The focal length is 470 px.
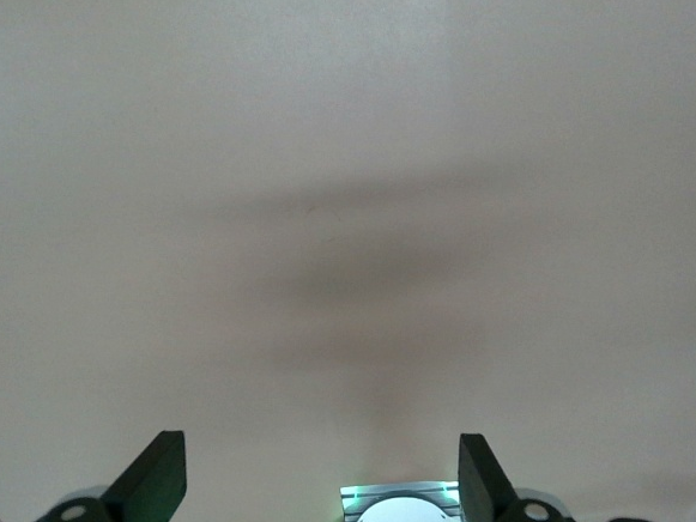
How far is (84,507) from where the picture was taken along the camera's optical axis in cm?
10.5

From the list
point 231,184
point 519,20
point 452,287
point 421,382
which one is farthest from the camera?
point 421,382

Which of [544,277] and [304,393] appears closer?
[544,277]

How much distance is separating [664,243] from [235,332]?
52.6cm

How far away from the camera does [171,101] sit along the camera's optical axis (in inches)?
19.41

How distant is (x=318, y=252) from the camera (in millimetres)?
549

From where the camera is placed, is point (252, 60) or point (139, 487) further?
point (252, 60)

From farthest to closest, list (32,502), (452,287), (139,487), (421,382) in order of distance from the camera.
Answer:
(32,502)
(421,382)
(452,287)
(139,487)

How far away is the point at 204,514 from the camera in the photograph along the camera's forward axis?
27.79 inches

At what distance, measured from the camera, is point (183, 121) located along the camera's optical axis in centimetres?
50.0

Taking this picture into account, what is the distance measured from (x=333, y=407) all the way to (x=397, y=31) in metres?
0.46

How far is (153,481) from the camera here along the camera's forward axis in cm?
12.6

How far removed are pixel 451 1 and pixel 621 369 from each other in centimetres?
48.9

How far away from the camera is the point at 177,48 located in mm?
475

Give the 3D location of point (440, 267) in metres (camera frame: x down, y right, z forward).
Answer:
(0.008, 0.110, 0.551)

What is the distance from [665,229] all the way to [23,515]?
0.99m

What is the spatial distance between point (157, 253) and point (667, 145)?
0.59 meters

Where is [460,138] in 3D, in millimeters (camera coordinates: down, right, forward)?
(-131, 121, 498)

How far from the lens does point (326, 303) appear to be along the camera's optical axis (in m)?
0.57

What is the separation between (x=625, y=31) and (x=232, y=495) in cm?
76.9

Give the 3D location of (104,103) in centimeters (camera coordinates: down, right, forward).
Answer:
(-16.7, -25.9, 49.6)

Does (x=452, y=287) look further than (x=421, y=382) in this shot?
No

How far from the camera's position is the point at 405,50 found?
46.9 centimetres
